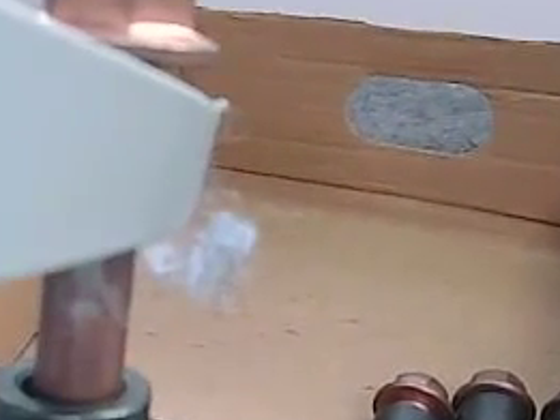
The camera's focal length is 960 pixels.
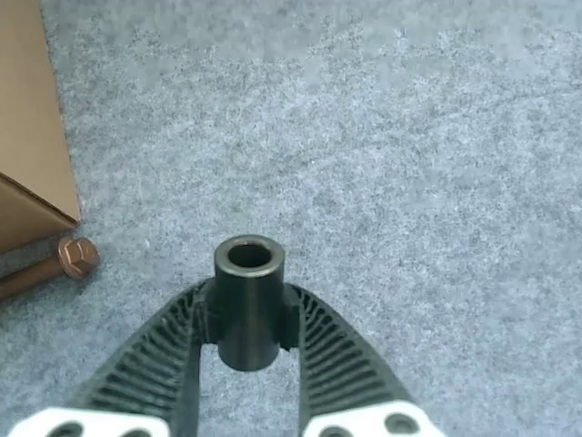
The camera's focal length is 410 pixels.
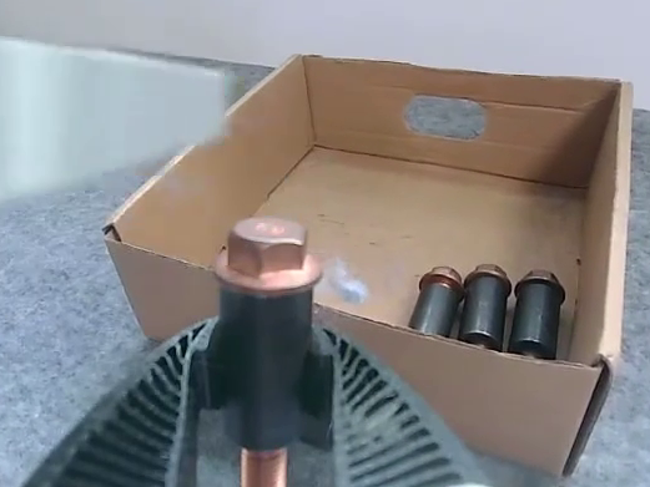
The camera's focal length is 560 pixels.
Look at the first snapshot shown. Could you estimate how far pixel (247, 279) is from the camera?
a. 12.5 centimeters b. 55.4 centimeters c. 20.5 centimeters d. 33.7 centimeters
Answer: d. 33.7 centimeters
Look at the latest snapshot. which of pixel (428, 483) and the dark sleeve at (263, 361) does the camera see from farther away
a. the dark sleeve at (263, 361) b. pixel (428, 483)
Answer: a. the dark sleeve at (263, 361)
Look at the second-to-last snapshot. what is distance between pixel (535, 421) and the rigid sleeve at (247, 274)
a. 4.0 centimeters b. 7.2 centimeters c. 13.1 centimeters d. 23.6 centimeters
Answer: c. 13.1 centimeters
